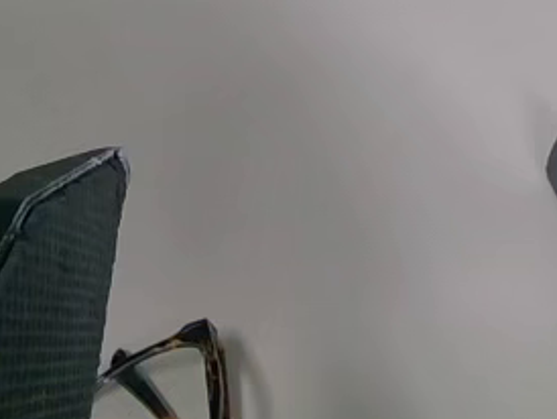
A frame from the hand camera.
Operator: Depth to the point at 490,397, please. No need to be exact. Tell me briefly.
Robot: Around 23 cm.
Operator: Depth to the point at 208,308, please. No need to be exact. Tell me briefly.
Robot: Around 24 cm.
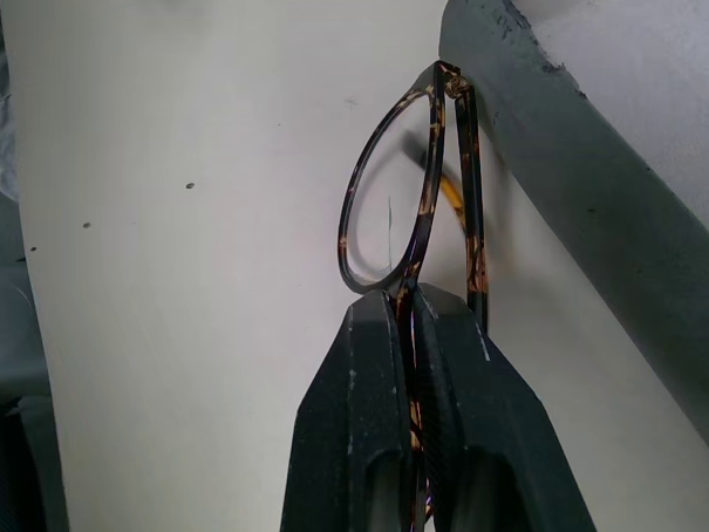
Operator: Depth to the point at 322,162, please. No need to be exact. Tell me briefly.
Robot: Around 15 cm.
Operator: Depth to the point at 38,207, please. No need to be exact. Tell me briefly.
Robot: Around 17 cm.
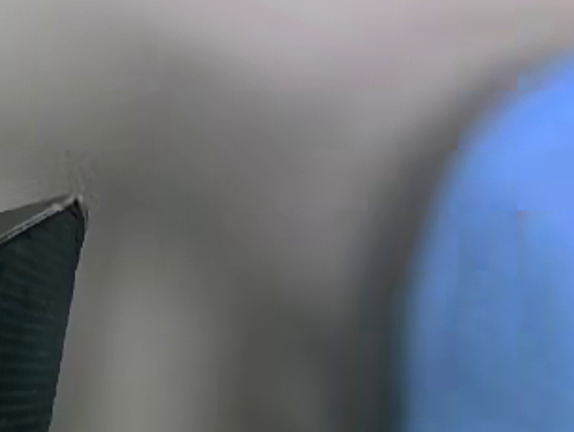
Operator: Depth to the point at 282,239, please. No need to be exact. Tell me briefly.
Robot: Around 15 cm.
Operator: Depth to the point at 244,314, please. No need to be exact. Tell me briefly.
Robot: Around 14 cm.
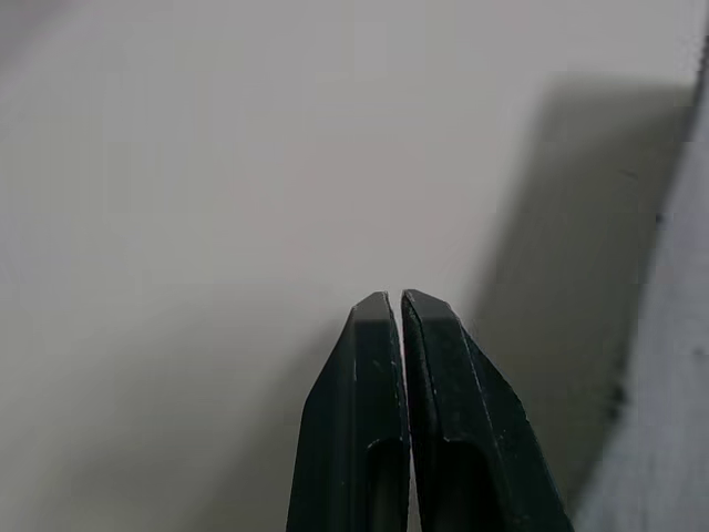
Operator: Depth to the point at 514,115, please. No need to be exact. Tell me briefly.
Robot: Around 14 cm.
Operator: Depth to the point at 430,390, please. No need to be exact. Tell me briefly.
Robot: Around 7 cm.
